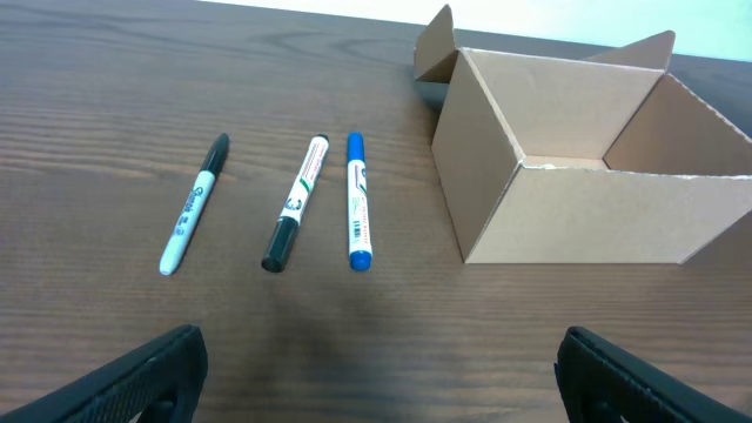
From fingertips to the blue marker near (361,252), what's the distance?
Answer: 16.1 cm.
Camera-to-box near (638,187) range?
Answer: 22.6 cm.
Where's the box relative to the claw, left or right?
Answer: Right.
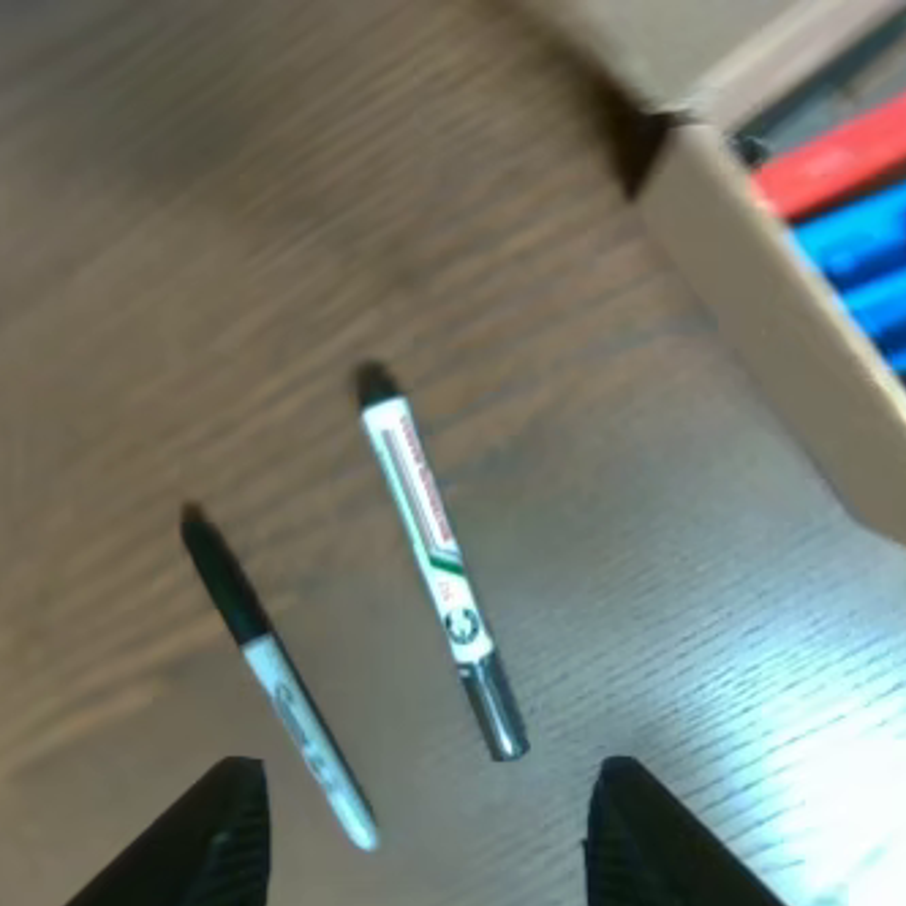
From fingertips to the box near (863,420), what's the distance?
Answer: 17.6 cm.
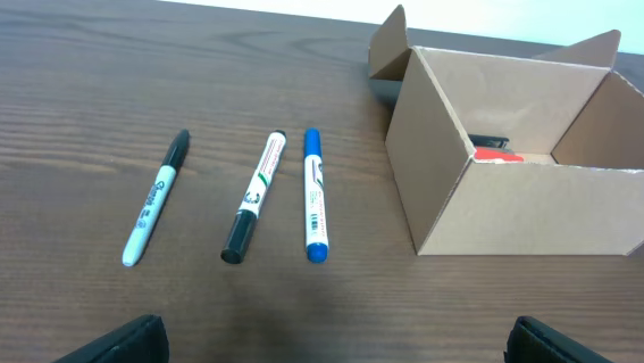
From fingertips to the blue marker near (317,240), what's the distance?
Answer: 16.3 cm.
